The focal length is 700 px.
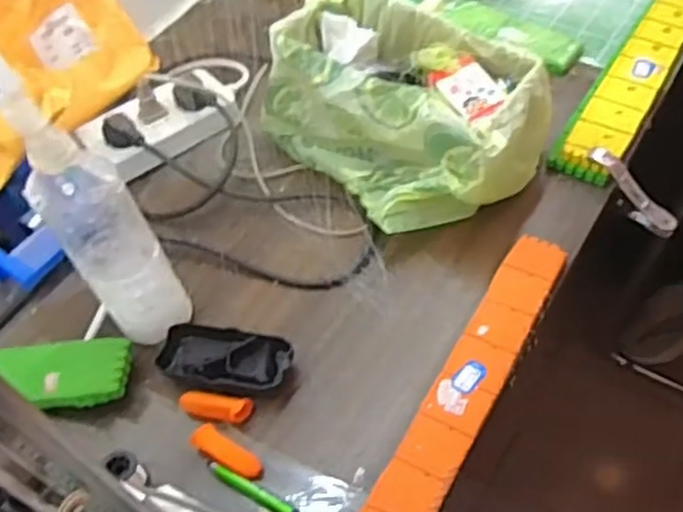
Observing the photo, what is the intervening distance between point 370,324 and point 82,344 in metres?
0.24

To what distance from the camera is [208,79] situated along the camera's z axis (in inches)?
33.58

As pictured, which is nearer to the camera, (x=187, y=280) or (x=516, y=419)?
(x=187, y=280)

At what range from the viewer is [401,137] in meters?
0.70

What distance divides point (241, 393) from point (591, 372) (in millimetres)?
884

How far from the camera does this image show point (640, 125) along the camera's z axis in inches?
29.03

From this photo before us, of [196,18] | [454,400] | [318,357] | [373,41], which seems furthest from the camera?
[196,18]

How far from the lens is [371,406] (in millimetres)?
614

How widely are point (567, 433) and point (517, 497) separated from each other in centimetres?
15.8

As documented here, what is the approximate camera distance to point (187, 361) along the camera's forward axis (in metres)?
0.64

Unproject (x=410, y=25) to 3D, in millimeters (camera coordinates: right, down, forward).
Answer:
(80, -240, 788)

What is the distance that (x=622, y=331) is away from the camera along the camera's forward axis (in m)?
1.27

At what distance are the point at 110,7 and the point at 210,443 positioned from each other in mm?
526

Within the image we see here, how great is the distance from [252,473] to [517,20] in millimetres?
646

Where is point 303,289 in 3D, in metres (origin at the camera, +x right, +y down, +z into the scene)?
(-0.031, 0.036, 0.692)

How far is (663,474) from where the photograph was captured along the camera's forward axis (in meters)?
1.12

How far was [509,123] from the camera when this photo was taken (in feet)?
2.18

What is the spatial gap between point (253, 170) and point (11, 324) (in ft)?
0.89

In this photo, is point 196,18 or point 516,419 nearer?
point 196,18

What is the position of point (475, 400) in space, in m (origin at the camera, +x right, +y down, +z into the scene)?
(0.113, 0.122, 0.575)

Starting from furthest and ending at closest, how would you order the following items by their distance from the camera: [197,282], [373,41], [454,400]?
[373,41], [197,282], [454,400]

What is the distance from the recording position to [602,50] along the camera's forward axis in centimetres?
86.4

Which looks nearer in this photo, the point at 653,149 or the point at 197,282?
the point at 197,282
